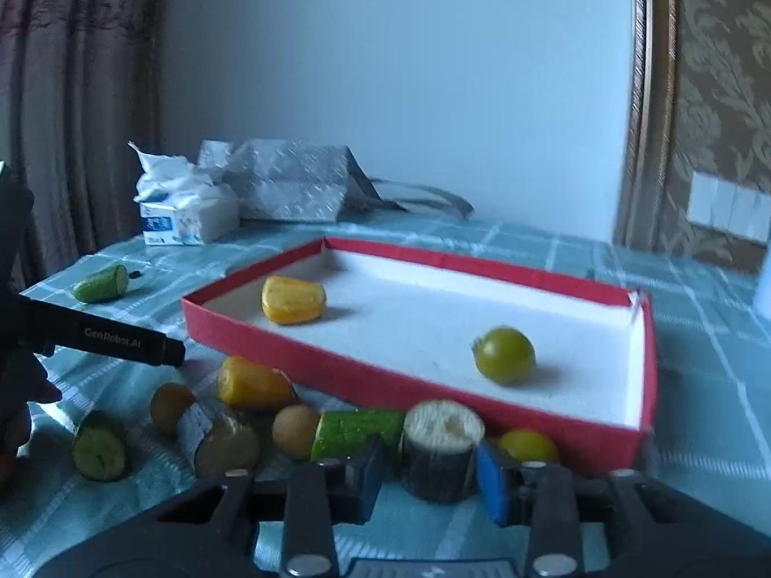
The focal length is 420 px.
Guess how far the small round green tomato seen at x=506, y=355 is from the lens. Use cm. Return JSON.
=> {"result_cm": 24}
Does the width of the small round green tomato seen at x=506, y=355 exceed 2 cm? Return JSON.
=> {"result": true}
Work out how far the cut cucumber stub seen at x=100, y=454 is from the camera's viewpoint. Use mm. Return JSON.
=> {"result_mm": 154}
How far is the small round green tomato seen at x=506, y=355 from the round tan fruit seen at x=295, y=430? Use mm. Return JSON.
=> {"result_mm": 125}
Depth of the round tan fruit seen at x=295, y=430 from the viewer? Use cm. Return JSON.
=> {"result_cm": 18}
